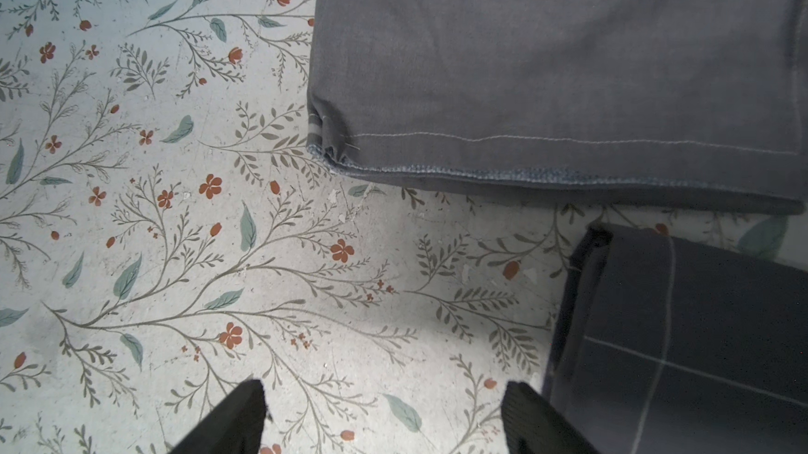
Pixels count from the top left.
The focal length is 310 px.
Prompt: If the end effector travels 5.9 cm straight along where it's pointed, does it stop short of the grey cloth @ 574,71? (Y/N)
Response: Y.

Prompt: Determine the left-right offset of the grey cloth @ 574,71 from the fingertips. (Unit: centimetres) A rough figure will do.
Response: Right 10 cm.

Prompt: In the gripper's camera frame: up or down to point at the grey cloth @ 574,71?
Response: Up.

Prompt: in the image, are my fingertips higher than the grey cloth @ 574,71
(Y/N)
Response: N.

